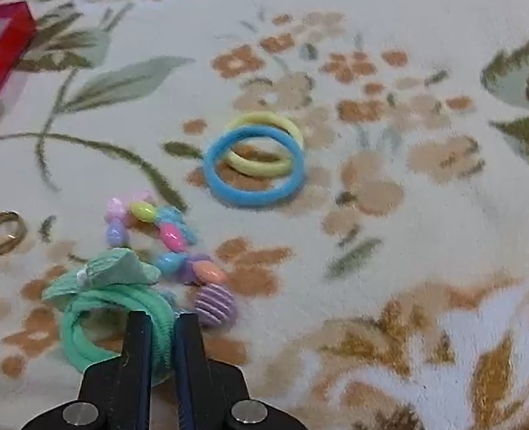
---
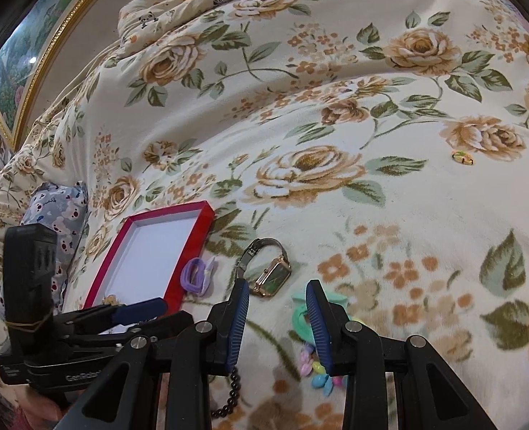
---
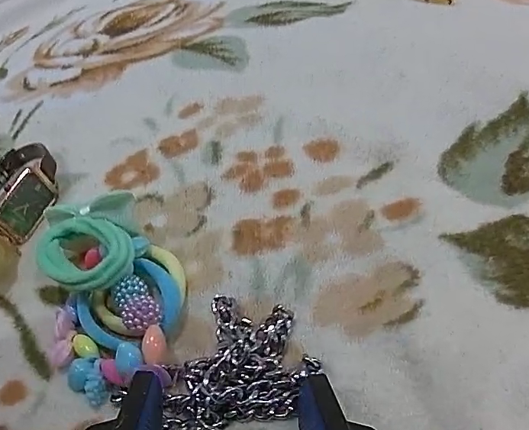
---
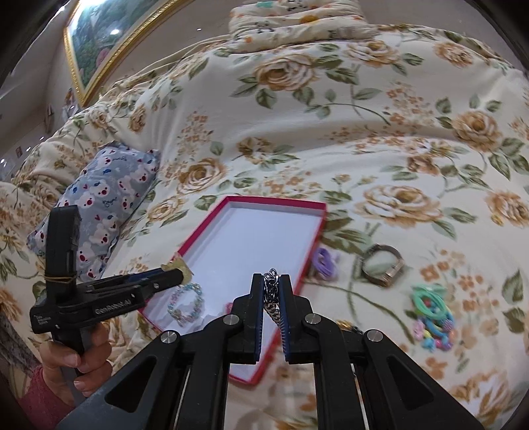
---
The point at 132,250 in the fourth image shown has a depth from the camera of 18.5 inches.
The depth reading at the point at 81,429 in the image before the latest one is 4.9 inches.
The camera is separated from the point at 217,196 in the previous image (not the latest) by 7.2 inches.
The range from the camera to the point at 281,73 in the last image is 17.2 inches.
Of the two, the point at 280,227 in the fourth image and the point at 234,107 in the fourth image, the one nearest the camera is the point at 280,227 in the fourth image.
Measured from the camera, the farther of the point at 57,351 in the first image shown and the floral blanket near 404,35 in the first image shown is the floral blanket near 404,35 in the first image shown.
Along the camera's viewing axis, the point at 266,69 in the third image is 9.1 inches out.
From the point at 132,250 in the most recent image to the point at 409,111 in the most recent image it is 32.9 inches.
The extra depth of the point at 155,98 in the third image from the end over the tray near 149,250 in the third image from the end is 4.8 inches.
